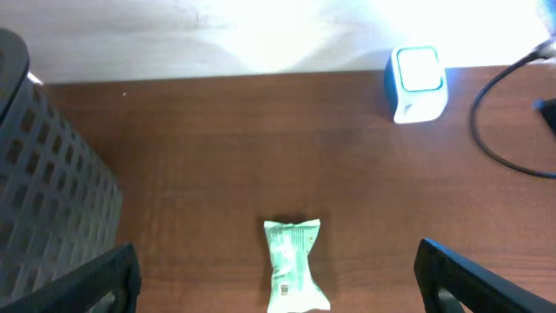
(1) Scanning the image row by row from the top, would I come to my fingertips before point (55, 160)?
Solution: no
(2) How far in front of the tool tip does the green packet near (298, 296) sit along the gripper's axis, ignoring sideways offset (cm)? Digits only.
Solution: 19.0
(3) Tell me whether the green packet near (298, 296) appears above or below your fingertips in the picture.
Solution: below
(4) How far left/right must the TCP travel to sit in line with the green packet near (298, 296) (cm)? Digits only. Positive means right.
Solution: +2.6
